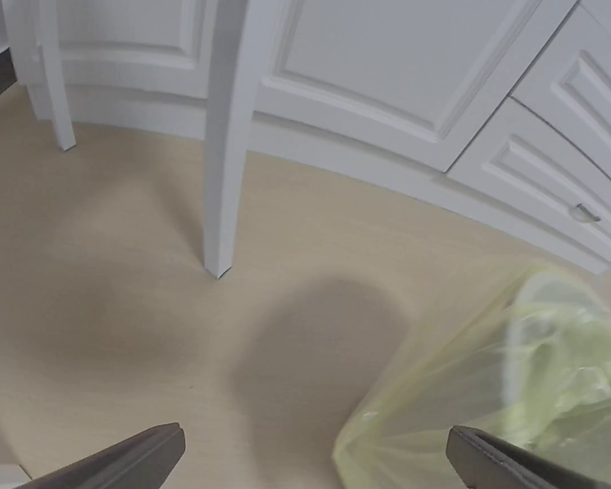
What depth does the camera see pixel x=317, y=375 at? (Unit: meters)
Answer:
0.317
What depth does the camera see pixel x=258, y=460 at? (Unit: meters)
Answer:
0.245
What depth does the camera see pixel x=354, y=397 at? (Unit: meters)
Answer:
0.312
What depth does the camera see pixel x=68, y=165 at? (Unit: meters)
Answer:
0.397
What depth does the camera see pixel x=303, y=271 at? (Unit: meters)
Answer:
0.400
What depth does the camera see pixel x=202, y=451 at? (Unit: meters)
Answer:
0.237
